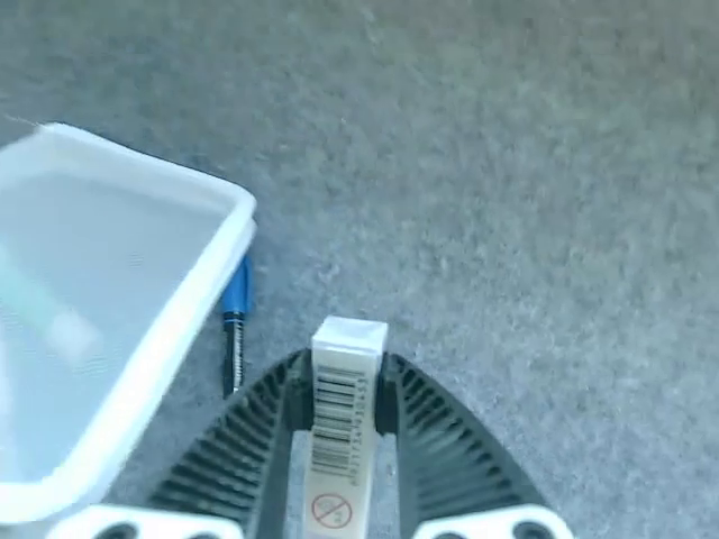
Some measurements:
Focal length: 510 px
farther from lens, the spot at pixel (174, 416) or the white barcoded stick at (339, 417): The spot at pixel (174, 416).
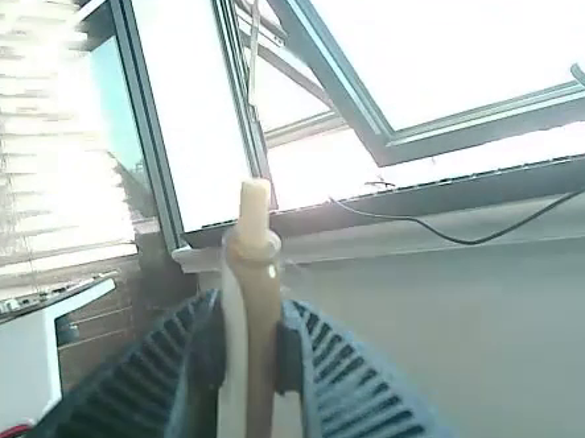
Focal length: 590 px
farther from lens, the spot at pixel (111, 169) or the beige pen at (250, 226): The spot at pixel (111, 169).
